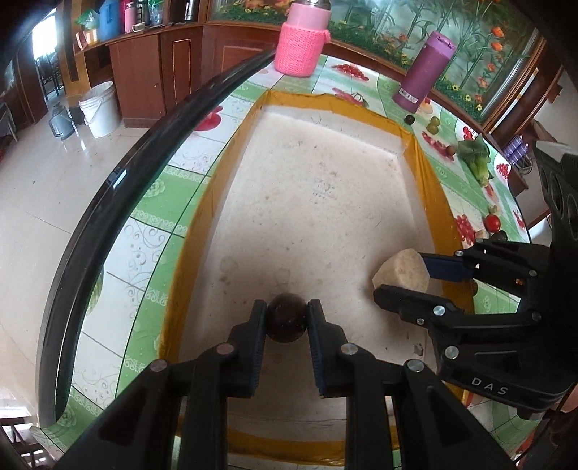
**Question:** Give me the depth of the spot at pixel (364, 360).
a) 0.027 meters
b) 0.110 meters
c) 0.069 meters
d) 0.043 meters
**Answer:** c

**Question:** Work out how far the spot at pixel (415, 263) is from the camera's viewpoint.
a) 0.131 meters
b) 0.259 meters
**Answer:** a

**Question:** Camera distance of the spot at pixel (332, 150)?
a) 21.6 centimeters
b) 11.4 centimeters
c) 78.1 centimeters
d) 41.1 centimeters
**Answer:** a

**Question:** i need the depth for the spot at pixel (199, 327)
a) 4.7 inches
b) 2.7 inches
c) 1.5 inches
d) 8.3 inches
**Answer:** a

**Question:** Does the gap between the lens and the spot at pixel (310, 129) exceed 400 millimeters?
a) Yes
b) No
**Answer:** b

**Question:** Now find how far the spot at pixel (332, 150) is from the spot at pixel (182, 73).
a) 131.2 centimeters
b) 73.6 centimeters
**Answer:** a

